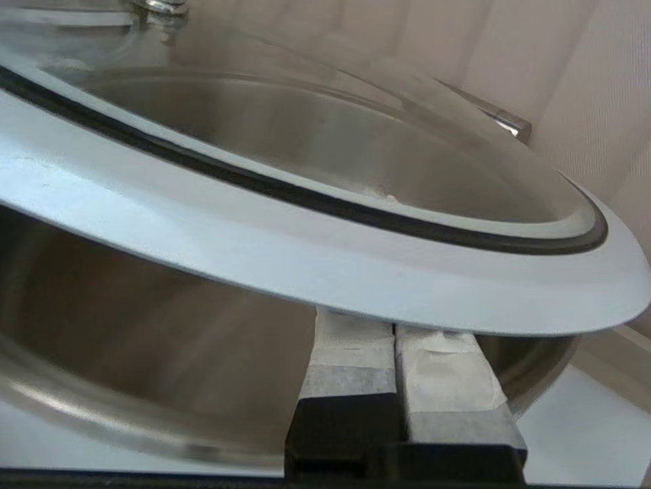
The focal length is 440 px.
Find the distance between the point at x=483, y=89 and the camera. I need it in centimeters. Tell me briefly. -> Somewhere near 36.5 centimeters.
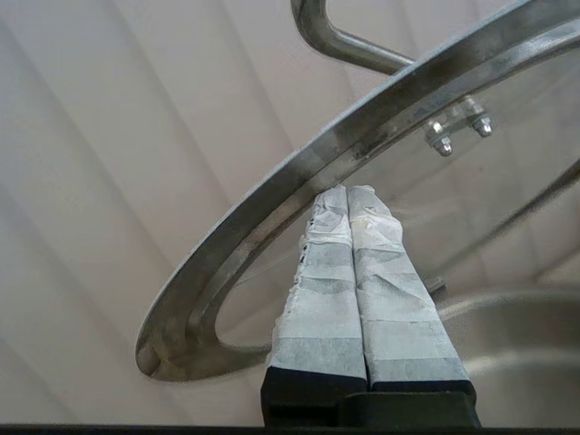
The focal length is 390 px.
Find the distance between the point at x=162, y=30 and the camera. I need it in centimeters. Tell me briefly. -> Somewhere near 29.4 centimeters.
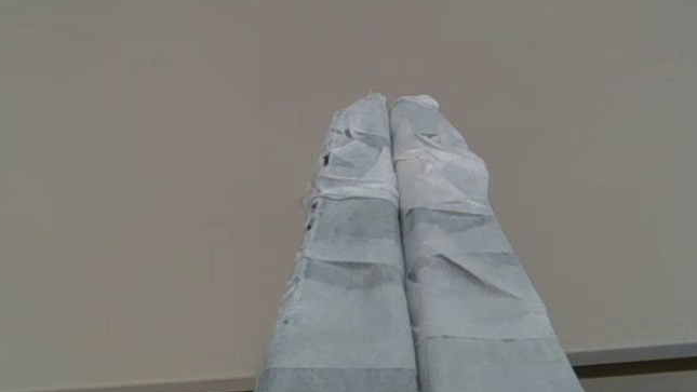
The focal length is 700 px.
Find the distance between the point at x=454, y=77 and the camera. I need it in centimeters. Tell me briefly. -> Somewhere near 28.6 centimeters.
